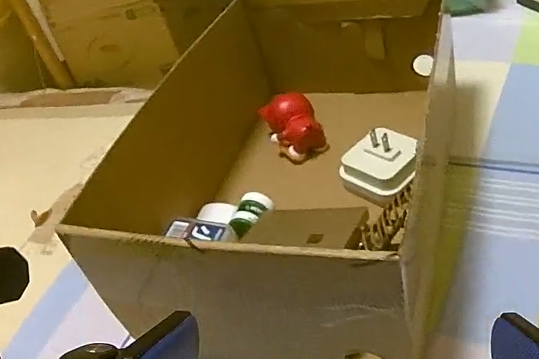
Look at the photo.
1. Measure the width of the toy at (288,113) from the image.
4.4 centimeters
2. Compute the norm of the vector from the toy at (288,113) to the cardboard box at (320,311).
26.8 centimeters
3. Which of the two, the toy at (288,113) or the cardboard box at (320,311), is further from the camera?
The toy
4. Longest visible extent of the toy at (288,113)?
6.6 centimeters
